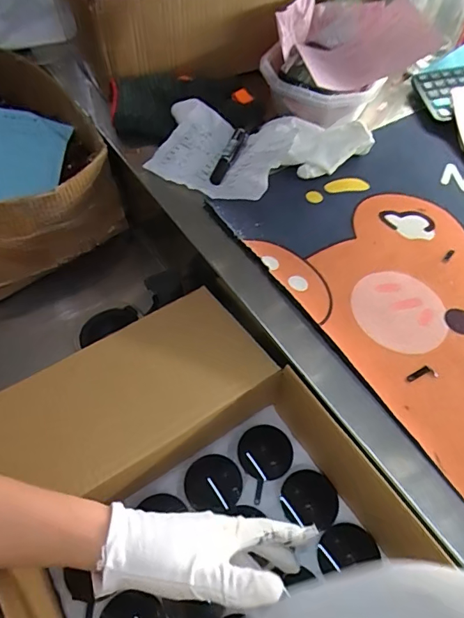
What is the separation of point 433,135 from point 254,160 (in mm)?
267

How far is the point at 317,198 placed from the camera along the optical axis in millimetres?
564

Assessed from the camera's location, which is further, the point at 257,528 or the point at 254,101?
the point at 254,101

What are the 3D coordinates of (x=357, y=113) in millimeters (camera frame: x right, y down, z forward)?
(180, -280, 648)

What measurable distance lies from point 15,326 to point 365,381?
19.59 inches

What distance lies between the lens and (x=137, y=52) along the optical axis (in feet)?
2.391

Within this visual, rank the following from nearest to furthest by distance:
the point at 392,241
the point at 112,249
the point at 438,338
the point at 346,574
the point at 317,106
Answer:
the point at 346,574, the point at 438,338, the point at 392,241, the point at 317,106, the point at 112,249

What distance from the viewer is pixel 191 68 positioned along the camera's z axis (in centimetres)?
66.8

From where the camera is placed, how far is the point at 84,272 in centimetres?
66.5

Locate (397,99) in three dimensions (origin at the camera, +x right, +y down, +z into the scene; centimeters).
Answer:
(27.9, -35.5, 76.5)

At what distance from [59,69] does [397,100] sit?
59.1 cm

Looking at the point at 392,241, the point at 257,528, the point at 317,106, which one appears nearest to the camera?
the point at 257,528

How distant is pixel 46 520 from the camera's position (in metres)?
0.306

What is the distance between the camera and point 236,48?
0.692m

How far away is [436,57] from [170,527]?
76.3 cm

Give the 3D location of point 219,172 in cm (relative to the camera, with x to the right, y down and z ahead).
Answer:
(-1.6, -17.5, 58.0)

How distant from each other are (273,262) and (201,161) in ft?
0.644

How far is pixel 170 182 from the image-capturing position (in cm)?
57.3

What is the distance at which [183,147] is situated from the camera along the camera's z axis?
23.47 inches

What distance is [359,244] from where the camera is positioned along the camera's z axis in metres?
0.515

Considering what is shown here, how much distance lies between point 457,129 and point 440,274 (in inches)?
10.44

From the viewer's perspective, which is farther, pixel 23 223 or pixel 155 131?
pixel 155 131
